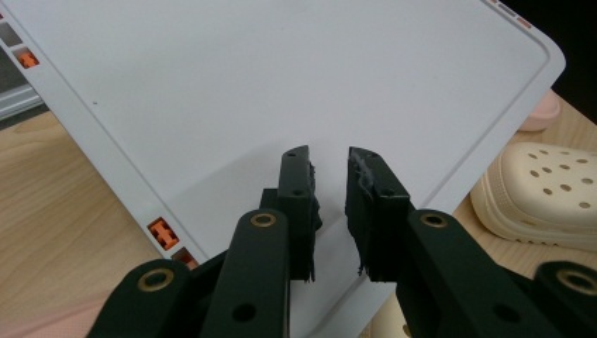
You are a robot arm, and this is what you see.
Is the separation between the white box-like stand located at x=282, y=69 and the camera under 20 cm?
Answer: yes
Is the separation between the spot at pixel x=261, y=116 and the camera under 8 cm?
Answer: no
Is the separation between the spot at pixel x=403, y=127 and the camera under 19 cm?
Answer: yes
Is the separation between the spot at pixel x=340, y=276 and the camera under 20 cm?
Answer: yes
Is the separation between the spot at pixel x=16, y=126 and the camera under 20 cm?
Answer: no
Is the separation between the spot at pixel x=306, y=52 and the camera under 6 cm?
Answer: no
